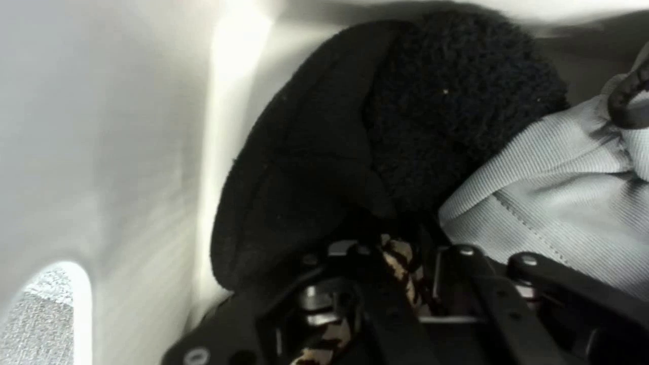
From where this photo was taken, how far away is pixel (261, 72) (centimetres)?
17.1
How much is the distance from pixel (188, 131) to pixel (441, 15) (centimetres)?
11.0
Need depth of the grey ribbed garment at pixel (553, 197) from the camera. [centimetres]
14.4
